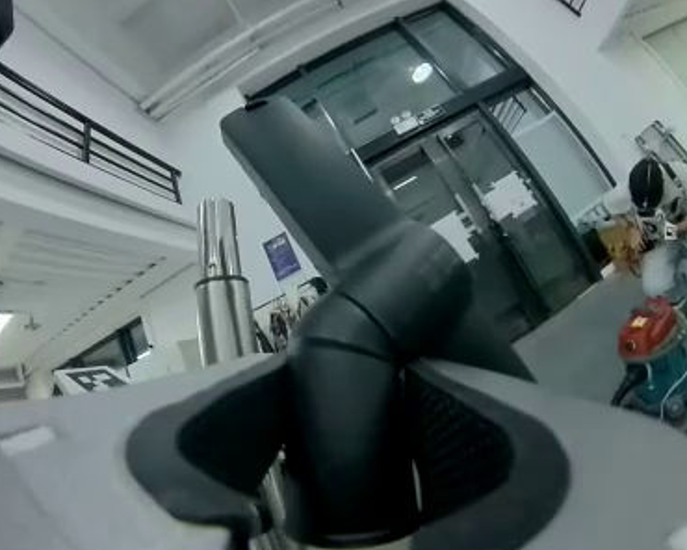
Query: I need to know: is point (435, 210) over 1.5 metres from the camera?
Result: Yep.
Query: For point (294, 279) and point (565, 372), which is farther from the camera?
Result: Point (294, 279).
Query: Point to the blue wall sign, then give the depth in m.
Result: (279, 251), 2.92 metres
